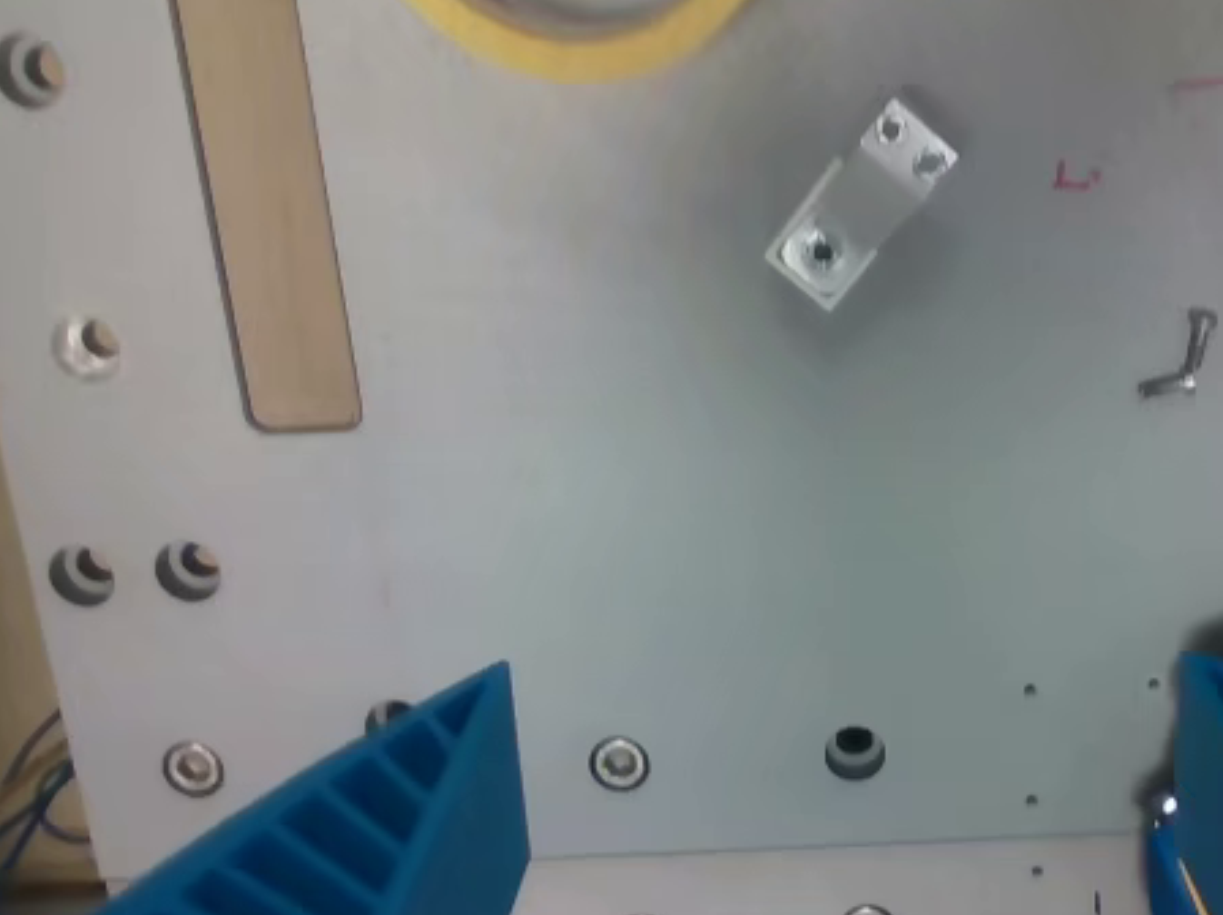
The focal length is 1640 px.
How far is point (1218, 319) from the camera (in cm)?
44.0
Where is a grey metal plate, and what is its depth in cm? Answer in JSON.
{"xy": [744, 524], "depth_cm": 46.1}
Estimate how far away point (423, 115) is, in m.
0.42
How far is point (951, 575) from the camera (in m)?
0.47
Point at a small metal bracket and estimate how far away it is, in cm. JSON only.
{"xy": [870, 189], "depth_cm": 40.3}
